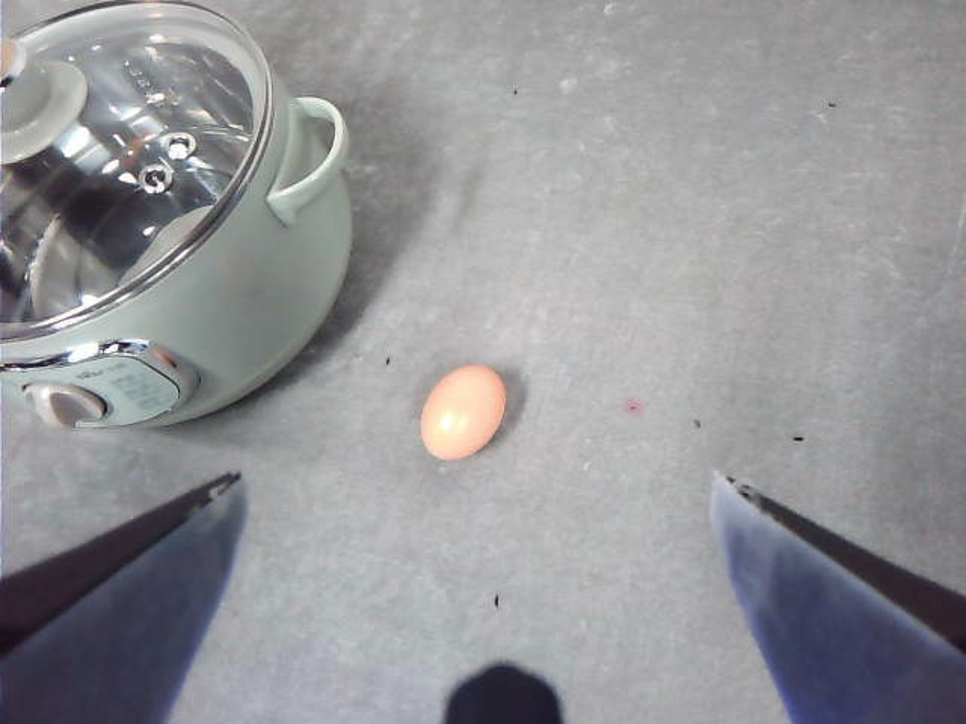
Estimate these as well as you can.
(1) How far is the egg at [462, 411] from the end of the gripper fingers?
A. 25.3 cm
B. 51.0 cm
Solution: A.
(2) How far is the pot at [181, 302] from the end of the gripper fingers?
A. 27.8 cm
B. 45.3 cm
Solution: A.
